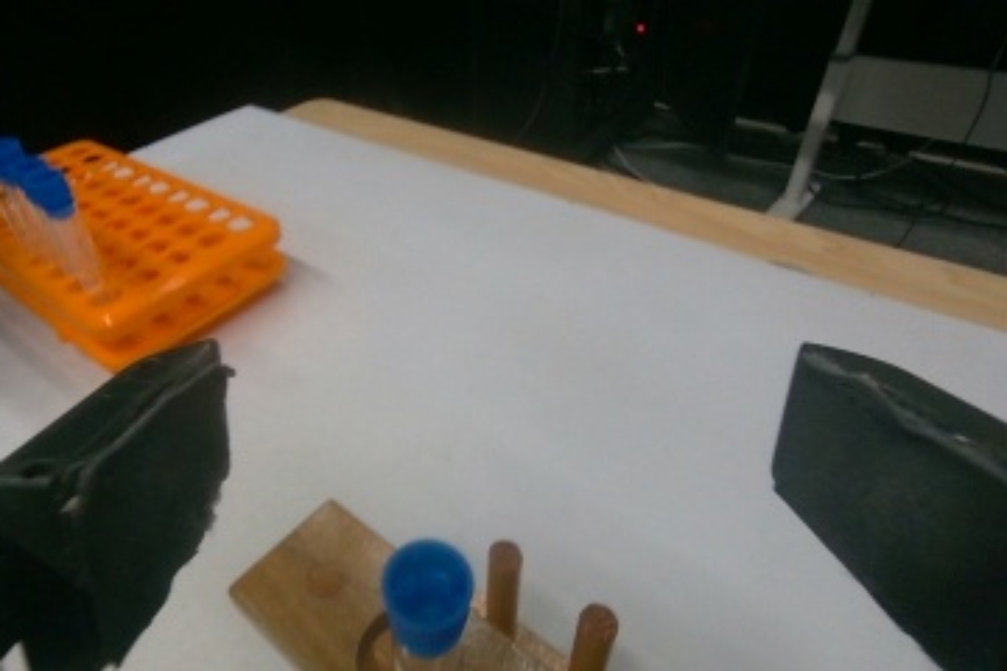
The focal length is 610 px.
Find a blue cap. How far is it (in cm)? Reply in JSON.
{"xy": [429, 580], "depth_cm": 10.8}
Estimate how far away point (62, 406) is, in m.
0.32
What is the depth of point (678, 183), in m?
1.78
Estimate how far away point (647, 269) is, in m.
0.39
